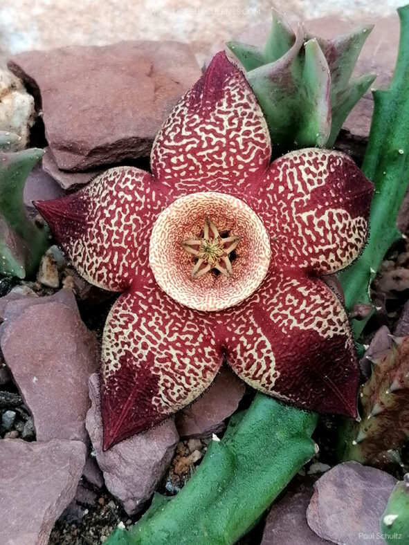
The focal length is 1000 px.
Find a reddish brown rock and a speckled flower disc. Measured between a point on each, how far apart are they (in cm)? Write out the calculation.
Reddish brown rock: pixel (105, 97), depth: about 19.9 cm
Speckled flower disc: pixel (250, 212), depth: about 16.8 cm
Gap across the image: about 3.7 cm
Depth gap = 19.9 - 16.8 = 3.1 cm
Distance = sqrt(gap across the image^2 + depth gap^2) = sqrt(3.7^2 + 3.1^2) = 4.8 cm
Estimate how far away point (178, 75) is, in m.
0.21
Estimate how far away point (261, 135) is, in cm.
16.5
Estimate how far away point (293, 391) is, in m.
0.17
